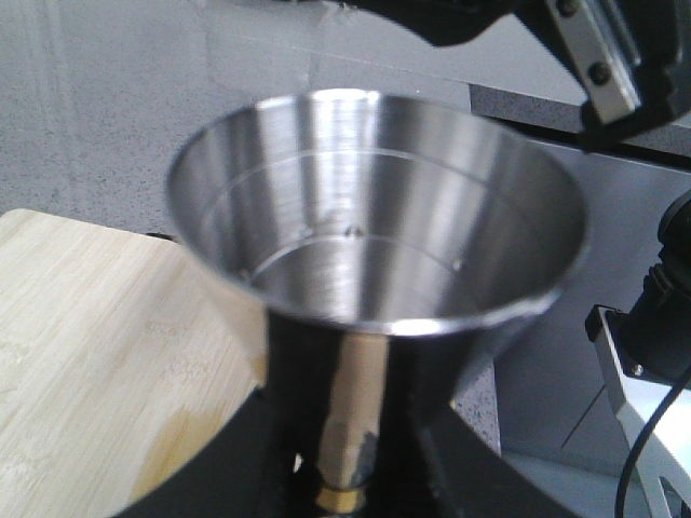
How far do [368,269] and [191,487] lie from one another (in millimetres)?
73

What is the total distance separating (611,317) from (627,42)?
496 millimetres

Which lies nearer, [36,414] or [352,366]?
[352,366]

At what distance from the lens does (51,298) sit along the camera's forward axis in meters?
0.281

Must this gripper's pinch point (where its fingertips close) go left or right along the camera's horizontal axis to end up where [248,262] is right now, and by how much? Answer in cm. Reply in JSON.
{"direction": "left", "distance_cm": 2.0}

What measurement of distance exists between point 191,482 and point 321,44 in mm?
752

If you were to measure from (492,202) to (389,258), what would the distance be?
0.029 meters

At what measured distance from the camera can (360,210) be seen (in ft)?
0.401

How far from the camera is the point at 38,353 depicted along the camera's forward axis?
0.252 meters

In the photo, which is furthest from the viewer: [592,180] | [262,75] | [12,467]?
[592,180]

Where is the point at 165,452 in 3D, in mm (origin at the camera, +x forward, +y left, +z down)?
(224, 75, 90)

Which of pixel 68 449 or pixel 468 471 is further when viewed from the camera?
pixel 68 449

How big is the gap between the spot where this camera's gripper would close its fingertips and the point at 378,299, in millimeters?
24

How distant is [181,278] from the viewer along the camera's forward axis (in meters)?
0.308

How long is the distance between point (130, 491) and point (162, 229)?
196 mm

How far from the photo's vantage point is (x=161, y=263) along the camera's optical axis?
12.41 inches

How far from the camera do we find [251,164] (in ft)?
0.347

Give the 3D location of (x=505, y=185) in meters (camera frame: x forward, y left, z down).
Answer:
(0.107, -0.032, -0.010)

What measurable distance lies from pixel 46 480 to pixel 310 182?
177mm

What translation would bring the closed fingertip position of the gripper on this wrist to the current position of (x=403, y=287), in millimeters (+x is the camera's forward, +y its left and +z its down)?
(12, -14, -21)

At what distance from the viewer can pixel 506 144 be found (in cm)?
10.5

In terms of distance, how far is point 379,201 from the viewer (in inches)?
4.77

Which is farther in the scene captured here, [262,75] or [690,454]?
[262,75]

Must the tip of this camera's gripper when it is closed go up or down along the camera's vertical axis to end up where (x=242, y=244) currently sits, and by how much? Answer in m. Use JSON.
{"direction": "up", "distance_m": 0.032}

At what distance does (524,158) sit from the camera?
102 mm

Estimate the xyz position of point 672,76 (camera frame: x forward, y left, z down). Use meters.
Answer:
(0.102, -0.062, -0.031)

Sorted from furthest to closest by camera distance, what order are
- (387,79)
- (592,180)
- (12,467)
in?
(592,180) → (387,79) → (12,467)
